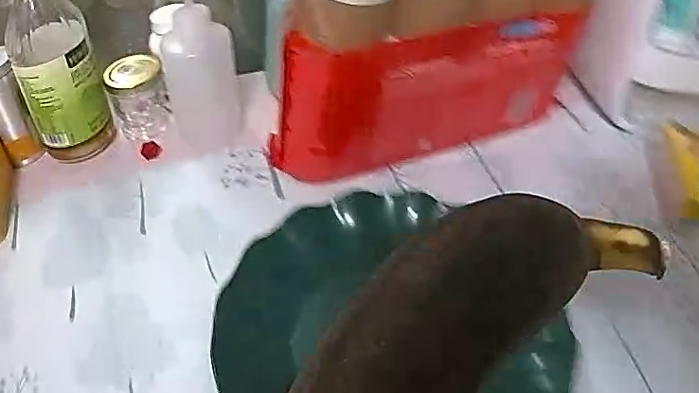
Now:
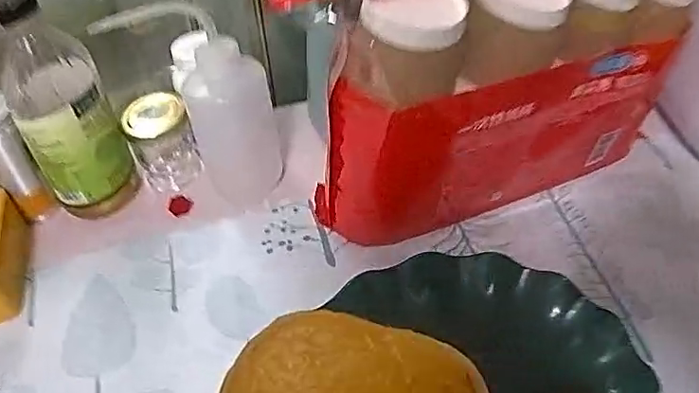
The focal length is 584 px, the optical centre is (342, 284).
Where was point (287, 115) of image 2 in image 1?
[247, 79]
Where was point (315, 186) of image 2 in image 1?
[269, 135]
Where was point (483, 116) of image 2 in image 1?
[409, 66]
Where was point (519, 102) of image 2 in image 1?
[439, 56]
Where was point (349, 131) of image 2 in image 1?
[298, 75]
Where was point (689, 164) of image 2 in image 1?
[598, 123]
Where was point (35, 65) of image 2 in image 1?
[36, 21]
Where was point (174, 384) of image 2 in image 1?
[143, 292]
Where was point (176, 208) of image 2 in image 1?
[147, 152]
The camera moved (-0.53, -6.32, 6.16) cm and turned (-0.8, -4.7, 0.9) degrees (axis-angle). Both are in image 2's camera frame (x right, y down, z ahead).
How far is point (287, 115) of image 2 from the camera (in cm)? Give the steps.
Match in image 1: (247, 79)
Lens distortion: too large to triangulate
Estimated depth ≈ 50.8 cm
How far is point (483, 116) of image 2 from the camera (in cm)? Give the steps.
Match in image 1: (409, 66)
Lens distortion: too large to triangulate
Estimated depth ≈ 31.7 cm
